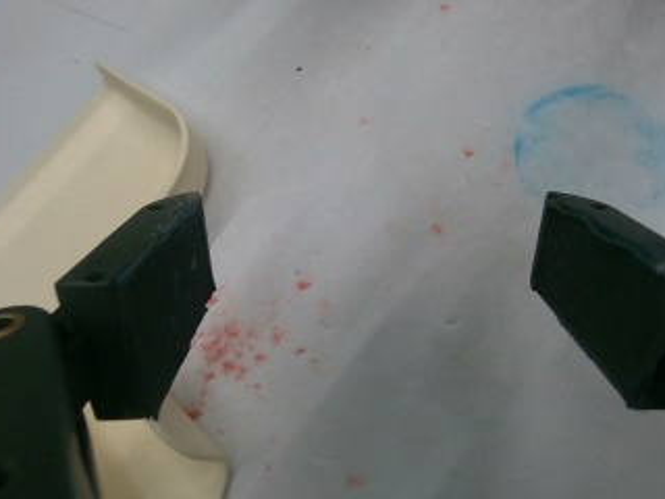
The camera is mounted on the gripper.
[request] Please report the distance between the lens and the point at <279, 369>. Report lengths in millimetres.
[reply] Roughly 136 millimetres.
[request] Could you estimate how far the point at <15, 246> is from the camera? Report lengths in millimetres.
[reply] Roughly 194 millimetres.
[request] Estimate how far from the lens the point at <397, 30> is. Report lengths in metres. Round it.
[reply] Roughly 0.18 metres.
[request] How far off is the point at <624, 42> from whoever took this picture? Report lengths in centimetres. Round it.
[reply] Roughly 15 centimetres.
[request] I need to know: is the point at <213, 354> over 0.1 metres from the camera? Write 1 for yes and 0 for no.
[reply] 1
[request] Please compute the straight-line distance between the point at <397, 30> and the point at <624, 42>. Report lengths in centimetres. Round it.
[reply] Roughly 8 centimetres.
